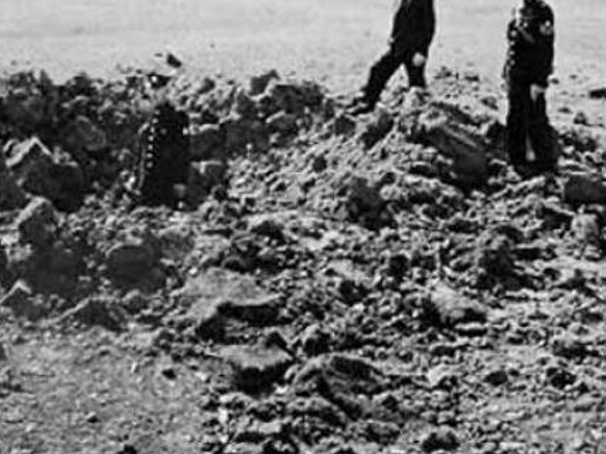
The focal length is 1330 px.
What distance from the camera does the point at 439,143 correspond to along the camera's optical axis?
1031 cm

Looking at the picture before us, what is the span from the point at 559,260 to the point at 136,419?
346 cm

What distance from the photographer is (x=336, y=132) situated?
11000 millimetres

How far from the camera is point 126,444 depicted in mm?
6630

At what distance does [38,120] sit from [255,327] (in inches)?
143

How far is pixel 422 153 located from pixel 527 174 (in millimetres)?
906

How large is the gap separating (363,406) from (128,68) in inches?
388

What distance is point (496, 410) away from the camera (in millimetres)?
7035

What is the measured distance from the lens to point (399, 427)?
22.4 feet

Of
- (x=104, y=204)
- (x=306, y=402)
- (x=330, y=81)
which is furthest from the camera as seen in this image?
(x=330, y=81)

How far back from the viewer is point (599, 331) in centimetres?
798

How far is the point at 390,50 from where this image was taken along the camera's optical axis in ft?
40.0

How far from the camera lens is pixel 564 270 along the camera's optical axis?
883 cm

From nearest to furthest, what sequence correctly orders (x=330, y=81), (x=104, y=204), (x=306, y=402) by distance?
(x=306, y=402) < (x=104, y=204) < (x=330, y=81)

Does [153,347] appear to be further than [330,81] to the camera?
No

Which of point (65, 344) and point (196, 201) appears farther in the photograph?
point (196, 201)

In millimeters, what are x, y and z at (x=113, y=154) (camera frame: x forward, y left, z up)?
(10661, 1526, 583)

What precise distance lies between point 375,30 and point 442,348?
12.6 metres

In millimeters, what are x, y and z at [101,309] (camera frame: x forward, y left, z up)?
(7945, 1211, -494)

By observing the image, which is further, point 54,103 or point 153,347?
point 54,103

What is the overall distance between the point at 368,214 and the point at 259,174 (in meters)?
1.40

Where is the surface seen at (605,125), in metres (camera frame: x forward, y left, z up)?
(13.09, -2.93, 0.99)

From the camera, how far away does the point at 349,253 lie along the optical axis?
8.93m
